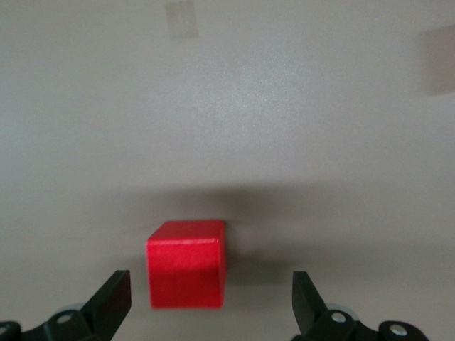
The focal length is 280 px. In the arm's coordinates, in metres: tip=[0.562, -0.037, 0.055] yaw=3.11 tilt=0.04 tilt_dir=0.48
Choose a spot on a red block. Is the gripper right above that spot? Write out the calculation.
Red block: at (185, 251)
Spot straight below the gripper: (215, 264)
Offset right in the image ≈ -0.019 m
Offset up in the image ≈ 0.009 m
Image right, in the arm's axes = (cos(yaw), sin(yaw)) = (cos(3.11), sin(3.11)) = (-1.000, 0.032)
Image up, in the arm's axes = (-sin(yaw), cos(yaw)) = (-0.032, -1.000)
Move = offset right × image right + offset up × image up = -0.019 × (-1.000, 0.032) + 0.009 × (-0.032, -1.000) = (0.019, -0.010) m
New position = tip + move = (0.562, -0.037) + (0.019, -0.010) = (0.581, -0.047) m
Distance to move = √(0.019² + (-0.010)²) = 0.021 m
Lined up (within 0.02 m)? 0.021 ≥ 0.02, so no
